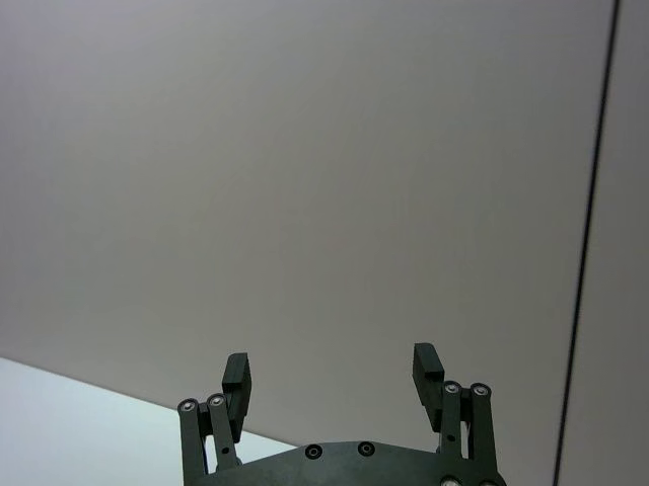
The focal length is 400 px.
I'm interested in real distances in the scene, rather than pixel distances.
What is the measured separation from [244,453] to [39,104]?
0.527 meters

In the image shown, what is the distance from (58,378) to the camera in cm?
61.7

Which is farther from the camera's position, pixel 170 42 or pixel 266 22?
pixel 170 42

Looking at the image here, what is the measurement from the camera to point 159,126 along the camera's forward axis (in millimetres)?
465

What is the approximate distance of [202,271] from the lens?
49.2 cm

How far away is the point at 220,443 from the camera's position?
0.125 m

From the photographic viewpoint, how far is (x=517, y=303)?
1.155 feet

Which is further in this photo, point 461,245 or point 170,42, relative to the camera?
point 170,42

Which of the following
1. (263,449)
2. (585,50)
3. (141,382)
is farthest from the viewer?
(141,382)

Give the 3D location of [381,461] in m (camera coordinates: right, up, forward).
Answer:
(0.016, -0.058, 0.105)

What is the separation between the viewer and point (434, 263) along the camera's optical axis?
37.5 cm

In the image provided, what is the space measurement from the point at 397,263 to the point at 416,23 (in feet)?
0.704

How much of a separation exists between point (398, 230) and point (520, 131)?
0.437 ft

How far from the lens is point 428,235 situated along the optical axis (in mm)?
371

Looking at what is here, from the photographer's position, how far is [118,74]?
46.9 cm

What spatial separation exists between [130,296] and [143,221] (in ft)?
0.381

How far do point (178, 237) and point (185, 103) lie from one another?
15.9cm

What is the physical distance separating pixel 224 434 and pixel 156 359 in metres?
0.487

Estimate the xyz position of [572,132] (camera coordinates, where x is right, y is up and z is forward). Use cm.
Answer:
(19.5, 8.7, 30.8)

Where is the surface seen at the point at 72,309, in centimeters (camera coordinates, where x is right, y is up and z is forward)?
(-38.3, -10.1, 60.6)

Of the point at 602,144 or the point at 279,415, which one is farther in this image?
the point at 279,415

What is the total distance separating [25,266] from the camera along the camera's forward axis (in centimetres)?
63.0

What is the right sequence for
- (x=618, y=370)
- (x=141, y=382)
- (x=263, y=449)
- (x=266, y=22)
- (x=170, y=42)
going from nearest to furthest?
(x=618, y=370) < (x=266, y=22) < (x=170, y=42) < (x=263, y=449) < (x=141, y=382)
